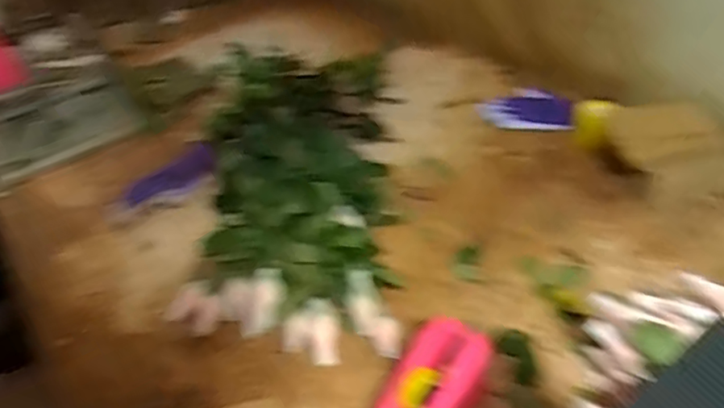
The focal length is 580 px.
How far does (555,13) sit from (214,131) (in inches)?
31.42

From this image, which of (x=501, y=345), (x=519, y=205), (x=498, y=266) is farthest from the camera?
(x=519, y=205)

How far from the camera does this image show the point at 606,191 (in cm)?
88.1

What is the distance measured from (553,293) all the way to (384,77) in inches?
22.60

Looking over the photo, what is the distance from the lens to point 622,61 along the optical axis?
130.4cm

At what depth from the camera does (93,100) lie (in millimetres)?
1138

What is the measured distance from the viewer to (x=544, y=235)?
0.843 metres

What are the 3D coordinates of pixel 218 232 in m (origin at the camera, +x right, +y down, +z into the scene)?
(-0.208, 0.042, 0.843)

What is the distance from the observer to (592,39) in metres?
1.306

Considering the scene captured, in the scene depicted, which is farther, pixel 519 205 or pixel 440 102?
pixel 440 102

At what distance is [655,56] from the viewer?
1.281 metres

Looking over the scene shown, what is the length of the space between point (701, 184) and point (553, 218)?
0.698ft

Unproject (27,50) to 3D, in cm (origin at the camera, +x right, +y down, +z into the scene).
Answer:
(-71.2, -32.6, 123.5)

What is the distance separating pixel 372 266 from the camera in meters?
0.766

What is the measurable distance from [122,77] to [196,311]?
60.9cm

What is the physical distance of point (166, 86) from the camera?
112.1 cm

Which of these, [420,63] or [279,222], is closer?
[279,222]

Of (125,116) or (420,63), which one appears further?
(420,63)

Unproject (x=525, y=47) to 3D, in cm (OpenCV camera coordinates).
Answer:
(37.8, -36.1, 134.5)

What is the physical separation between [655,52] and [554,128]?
48.5 centimetres

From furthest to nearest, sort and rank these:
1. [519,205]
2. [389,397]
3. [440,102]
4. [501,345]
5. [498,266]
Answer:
[440,102] > [519,205] > [498,266] > [501,345] > [389,397]

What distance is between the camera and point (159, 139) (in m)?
1.046

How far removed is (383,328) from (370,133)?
396mm
